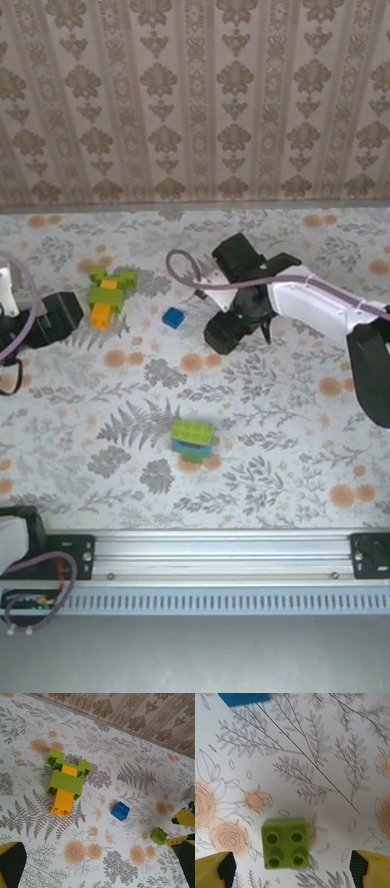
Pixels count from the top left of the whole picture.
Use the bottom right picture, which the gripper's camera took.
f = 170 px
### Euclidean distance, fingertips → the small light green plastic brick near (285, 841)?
About 0.021 m.

